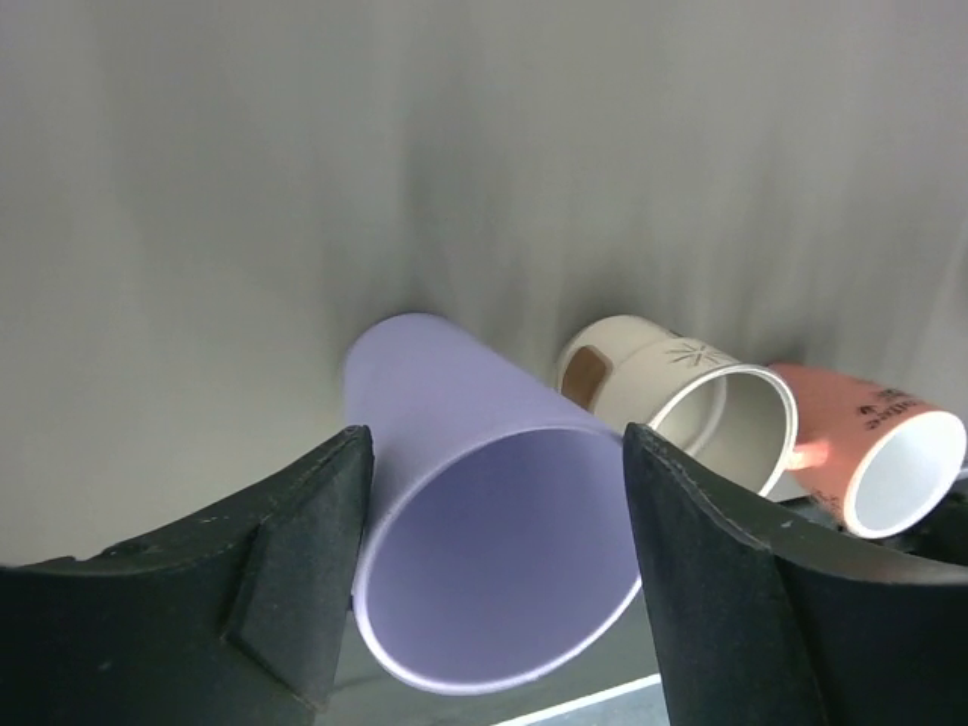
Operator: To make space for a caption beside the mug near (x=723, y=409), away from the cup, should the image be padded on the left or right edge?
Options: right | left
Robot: left
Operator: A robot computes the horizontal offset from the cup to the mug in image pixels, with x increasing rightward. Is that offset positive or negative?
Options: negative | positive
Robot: negative
